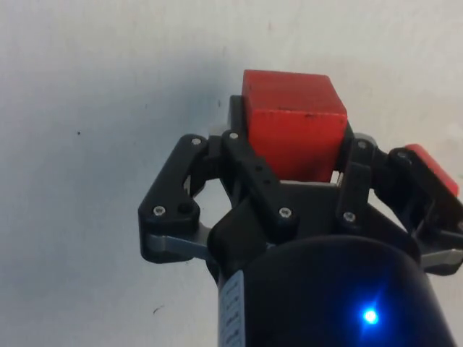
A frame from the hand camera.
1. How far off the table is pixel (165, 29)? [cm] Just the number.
0
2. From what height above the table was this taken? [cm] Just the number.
32
